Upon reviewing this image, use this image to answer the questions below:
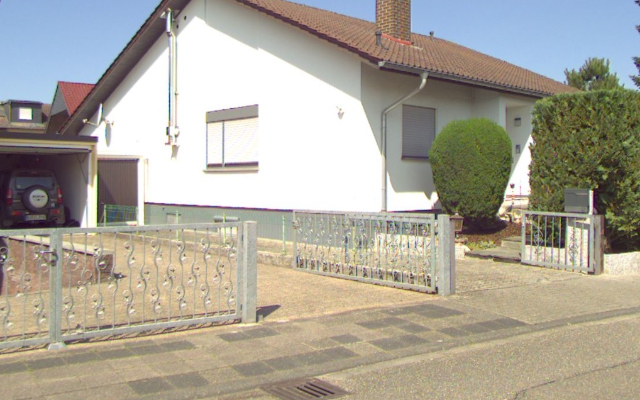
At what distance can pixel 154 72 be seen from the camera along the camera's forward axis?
1974 centimetres

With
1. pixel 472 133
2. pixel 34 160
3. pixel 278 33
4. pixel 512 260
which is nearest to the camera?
pixel 512 260

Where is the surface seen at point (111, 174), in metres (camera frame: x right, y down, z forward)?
(-6.73, -0.79, 19.46)

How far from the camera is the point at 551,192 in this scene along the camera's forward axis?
11.5 meters

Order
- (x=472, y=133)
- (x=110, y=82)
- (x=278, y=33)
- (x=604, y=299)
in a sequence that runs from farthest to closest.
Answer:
(x=110, y=82), (x=278, y=33), (x=472, y=133), (x=604, y=299)

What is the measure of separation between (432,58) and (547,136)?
10.3 ft

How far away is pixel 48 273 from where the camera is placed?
9.91 m

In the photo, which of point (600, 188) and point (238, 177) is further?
point (238, 177)

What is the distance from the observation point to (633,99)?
434 inches

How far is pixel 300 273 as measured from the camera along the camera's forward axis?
8833 millimetres

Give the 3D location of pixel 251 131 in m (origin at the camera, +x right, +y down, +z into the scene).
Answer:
(-1.88, -1.77, 16.49)

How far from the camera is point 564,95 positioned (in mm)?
11301

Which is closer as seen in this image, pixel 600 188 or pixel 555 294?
pixel 555 294

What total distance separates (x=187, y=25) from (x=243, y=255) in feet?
44.1

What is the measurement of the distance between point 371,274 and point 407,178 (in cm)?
655

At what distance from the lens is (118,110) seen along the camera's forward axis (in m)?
21.6

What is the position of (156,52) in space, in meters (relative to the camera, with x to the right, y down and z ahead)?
(-5.36, -4.63, 19.67)

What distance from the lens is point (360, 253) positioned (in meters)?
11.2

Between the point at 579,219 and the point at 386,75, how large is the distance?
5.44 m

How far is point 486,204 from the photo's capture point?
13.8 meters

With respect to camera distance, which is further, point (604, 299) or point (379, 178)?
point (379, 178)

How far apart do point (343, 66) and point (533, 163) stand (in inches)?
181

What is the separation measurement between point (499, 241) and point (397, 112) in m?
4.08
